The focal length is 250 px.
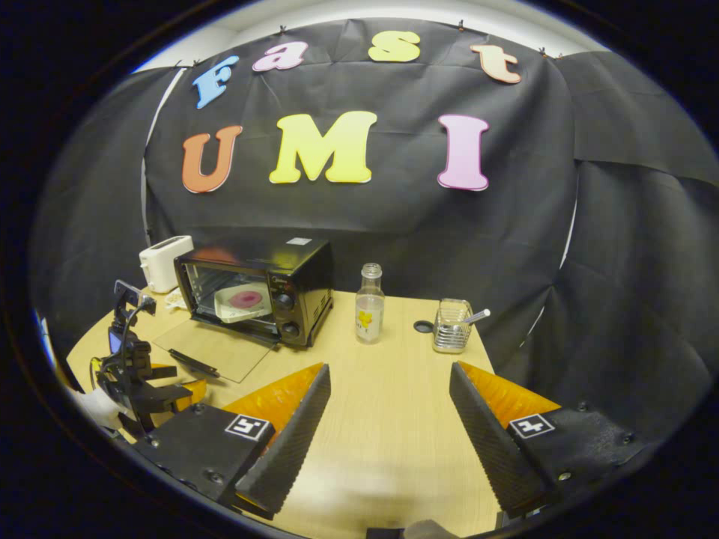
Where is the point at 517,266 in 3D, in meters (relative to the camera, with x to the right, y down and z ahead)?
(0.534, -0.017, 0.682)

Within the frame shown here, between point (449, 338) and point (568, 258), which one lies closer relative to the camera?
point (449, 338)

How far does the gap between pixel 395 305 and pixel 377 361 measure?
0.249m

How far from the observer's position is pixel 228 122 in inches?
24.30

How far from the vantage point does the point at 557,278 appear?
64.5 cm

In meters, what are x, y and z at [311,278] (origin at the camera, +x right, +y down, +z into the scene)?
(-0.099, 0.021, 0.484)

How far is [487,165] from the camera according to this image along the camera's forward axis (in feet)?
1.963

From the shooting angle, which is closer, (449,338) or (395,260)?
(449,338)

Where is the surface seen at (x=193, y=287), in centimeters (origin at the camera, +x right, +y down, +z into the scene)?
(-42.0, 4.6, 49.3)

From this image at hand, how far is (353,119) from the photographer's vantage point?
0.627 metres

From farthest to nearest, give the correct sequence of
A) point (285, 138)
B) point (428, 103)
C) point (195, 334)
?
1. point (285, 138)
2. point (428, 103)
3. point (195, 334)

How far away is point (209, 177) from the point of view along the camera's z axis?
2.276 feet

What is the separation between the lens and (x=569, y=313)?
1.829ft

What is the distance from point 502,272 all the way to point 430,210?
13.50 inches

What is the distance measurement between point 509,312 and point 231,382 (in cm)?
89.5

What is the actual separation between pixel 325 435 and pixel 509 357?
886 millimetres

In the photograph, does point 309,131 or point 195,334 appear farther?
point 309,131

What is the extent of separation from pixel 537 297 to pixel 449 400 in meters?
0.640

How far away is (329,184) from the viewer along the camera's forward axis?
705 mm

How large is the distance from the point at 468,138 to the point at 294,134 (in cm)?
56.3

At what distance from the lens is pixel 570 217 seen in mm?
574

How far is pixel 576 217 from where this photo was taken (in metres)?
0.544

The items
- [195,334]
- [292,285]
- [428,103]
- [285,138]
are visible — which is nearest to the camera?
[292,285]
